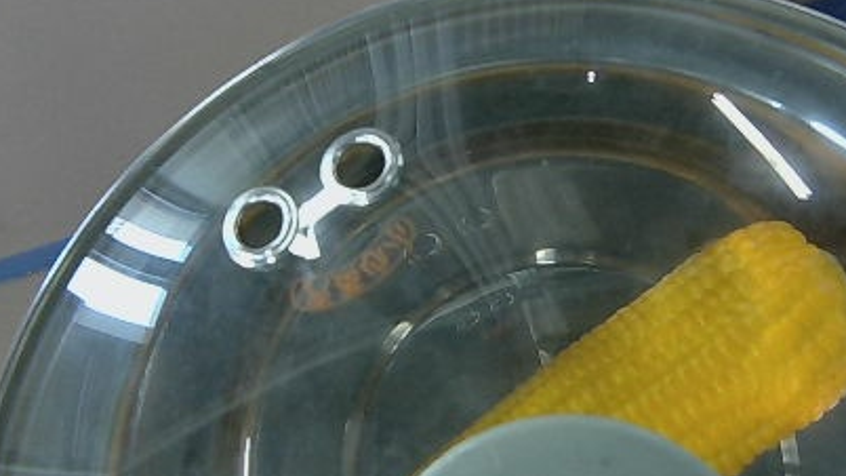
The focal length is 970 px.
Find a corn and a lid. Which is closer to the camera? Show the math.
Corn: pixel (733, 348), depth ≈ 23.0 cm
Lid: pixel (440, 264), depth ≈ 28.0 cm
Depths: 23.0 < 28.0
Closer: corn
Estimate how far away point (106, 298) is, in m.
0.212
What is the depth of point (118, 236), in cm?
20.9
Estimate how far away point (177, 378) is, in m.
0.234
